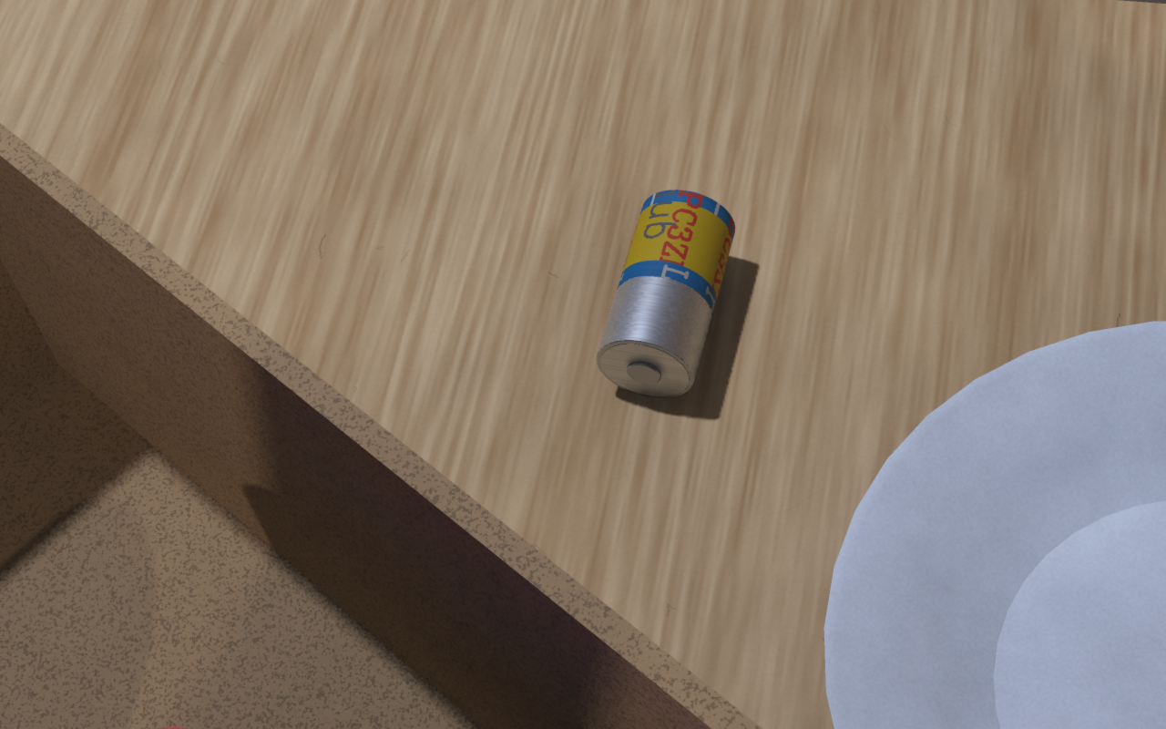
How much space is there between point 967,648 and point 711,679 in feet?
0.200

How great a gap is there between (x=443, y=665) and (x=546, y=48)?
0.707 feet

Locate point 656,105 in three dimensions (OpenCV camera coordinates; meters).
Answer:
(0.021, -0.075, 0.589)

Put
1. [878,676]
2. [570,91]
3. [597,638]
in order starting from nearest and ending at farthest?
[597,638] → [878,676] → [570,91]

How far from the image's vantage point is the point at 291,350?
0.552 metres

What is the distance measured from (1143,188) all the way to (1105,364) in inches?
3.03

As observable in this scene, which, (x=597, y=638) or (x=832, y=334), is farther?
(x=832, y=334)

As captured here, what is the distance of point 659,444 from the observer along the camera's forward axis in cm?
52.5

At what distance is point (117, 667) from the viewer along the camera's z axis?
499mm

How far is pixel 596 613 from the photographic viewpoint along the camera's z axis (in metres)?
0.365

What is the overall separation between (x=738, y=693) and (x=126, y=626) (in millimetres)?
153

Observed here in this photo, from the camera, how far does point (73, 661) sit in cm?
50.1

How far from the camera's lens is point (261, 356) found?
1.321 ft

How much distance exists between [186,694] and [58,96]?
0.210m

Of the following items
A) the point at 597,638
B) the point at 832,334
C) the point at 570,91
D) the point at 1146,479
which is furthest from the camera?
the point at 570,91

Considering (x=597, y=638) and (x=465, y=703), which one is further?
(x=465, y=703)

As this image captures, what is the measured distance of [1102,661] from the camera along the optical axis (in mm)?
476

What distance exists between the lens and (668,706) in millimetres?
360

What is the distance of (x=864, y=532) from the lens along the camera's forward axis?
47.9 centimetres

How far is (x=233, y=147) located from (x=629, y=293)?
5.61 inches

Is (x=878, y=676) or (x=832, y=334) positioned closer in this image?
(x=878, y=676)

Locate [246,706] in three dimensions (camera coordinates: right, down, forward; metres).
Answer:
(-0.081, 0.083, 0.490)

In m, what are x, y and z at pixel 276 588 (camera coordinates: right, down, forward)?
(-0.077, 0.056, 0.507)
